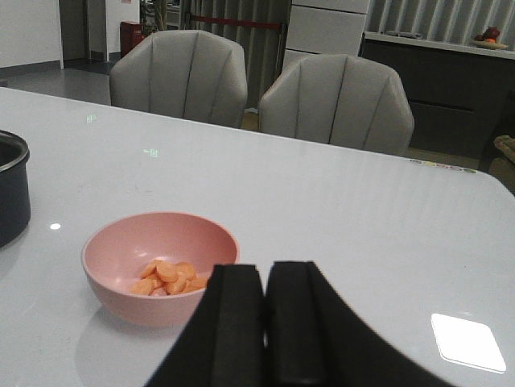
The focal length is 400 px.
[request] Which of the two, the bowl seen at (122, 247) or the pot seen at (14, 205), is closer to the fingers of the gripper?
[reply] My pick is the bowl.
